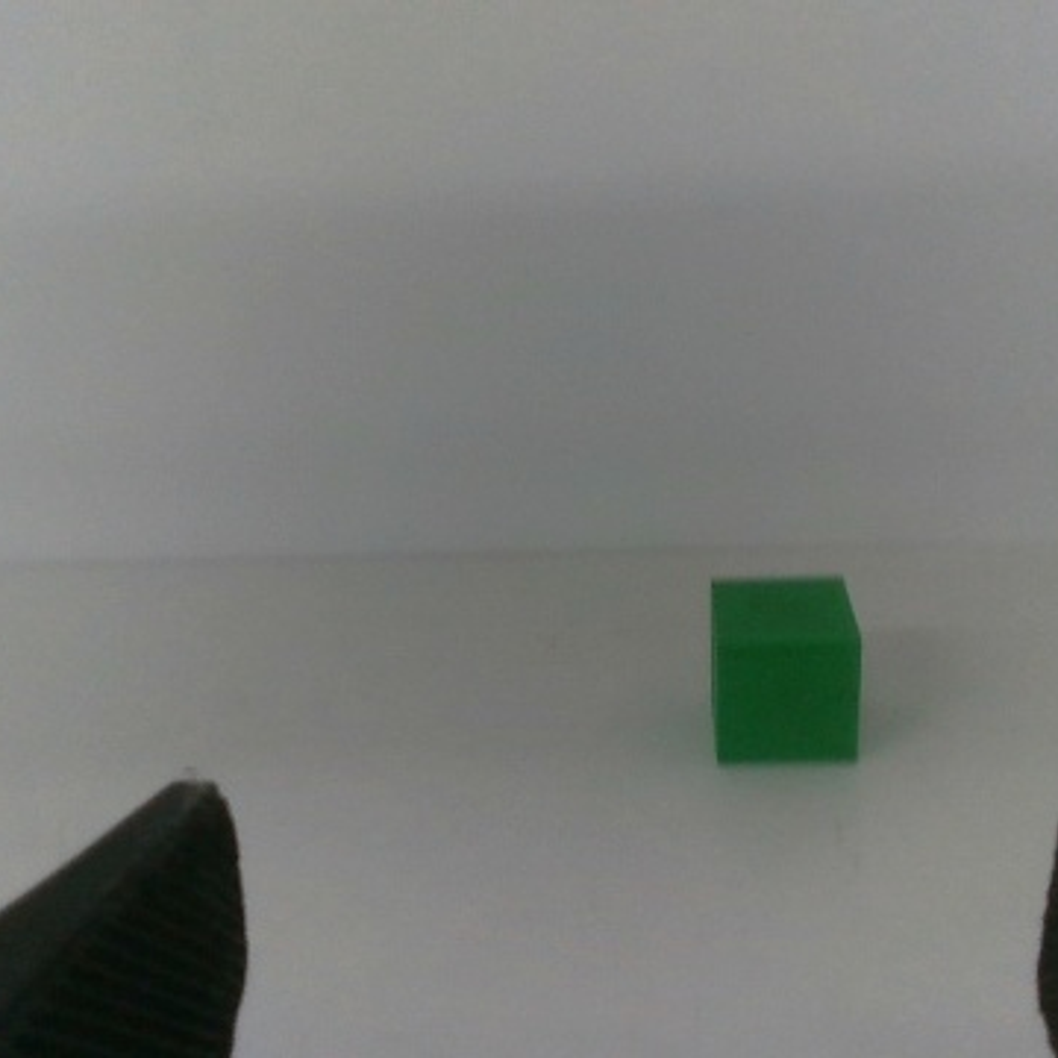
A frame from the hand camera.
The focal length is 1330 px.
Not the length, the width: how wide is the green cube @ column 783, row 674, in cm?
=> 5.1 cm
